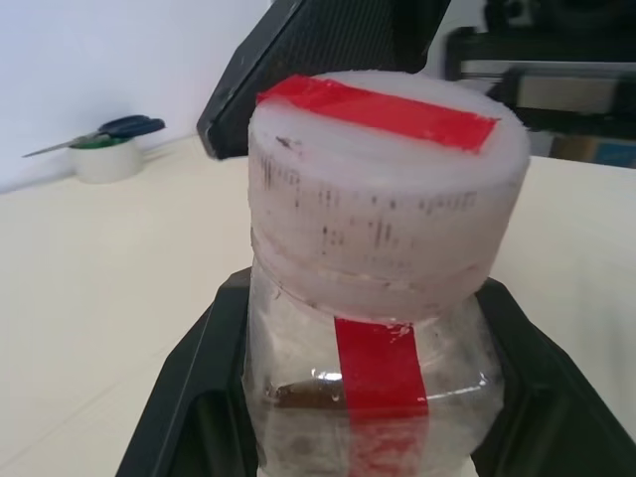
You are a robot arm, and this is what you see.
Find the depth of point [350, 25].
(A) 4.1 cm
(B) 21.3 cm
(C) 12.2 cm
(D) 7.1 cm
D
Find the depth of point [302, 38].
(A) 3.5 cm
(B) 6.6 cm
(C) 12.6 cm
B
Find the depth of point [202, 343].
(A) 3.1 cm
(B) 6.6 cm
B
Find the depth of point [318, 305].
(A) 10.8 cm
(B) 6.1 cm
B
